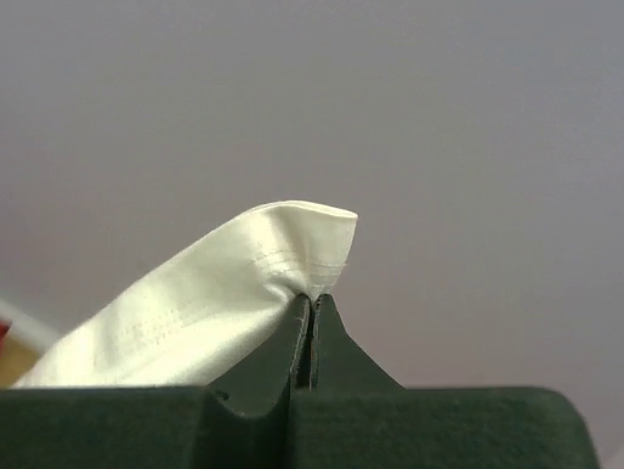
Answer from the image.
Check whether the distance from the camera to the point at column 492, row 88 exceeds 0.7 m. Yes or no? No
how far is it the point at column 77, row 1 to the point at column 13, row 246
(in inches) Just about 16.8 in.
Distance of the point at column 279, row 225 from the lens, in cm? 14.7 cm from the camera.
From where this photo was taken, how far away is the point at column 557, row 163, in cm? Somewhere near 46.8 cm.
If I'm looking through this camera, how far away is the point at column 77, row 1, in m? Approximately 0.589 m.
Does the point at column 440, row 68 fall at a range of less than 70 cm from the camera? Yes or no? Yes
